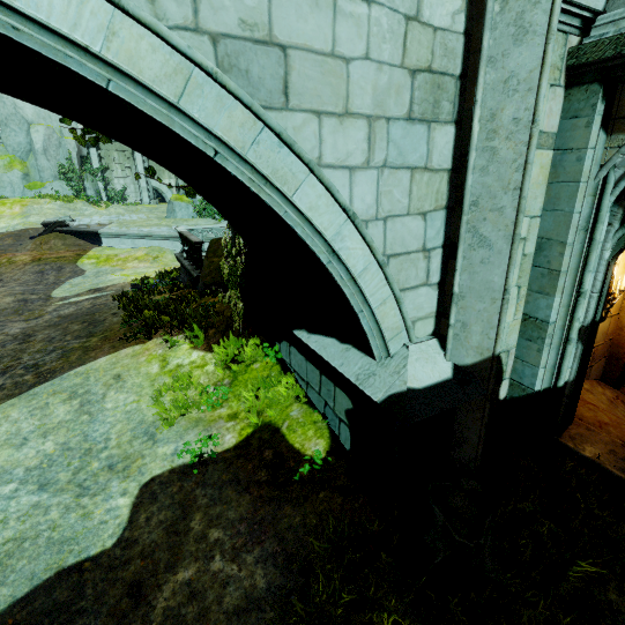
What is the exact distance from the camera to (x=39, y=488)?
540 cm

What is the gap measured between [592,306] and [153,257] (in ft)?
57.9

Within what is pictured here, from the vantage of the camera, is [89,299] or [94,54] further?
[89,299]

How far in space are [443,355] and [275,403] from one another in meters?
2.94

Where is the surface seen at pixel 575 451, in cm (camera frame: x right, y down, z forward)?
(336, 176, 454)

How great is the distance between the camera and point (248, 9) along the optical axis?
2.66m

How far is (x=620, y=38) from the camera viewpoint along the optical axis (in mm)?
3397

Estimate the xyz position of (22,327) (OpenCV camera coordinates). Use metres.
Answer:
(-8.24, 0.43, 10.96)

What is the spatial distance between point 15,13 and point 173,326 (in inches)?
252

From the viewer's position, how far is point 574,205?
13.4 feet

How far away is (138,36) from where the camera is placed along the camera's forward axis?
2.42 meters

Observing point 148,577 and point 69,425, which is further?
point 69,425

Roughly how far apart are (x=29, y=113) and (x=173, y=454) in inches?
1398

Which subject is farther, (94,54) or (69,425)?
(69,425)

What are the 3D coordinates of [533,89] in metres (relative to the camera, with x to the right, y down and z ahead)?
(1.98, -2.00, 3.23)

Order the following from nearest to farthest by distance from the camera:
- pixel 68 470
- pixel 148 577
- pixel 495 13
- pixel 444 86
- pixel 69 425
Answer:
pixel 495 13 → pixel 444 86 → pixel 148 577 → pixel 68 470 → pixel 69 425

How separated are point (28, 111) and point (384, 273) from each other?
122ft

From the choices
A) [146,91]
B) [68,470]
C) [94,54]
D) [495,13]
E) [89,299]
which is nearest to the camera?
[94,54]

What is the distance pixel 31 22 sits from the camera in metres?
2.24

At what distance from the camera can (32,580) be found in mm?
4210

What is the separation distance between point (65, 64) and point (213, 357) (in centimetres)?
559

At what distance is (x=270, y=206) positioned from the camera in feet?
10.7

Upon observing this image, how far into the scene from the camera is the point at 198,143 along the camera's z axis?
112 inches
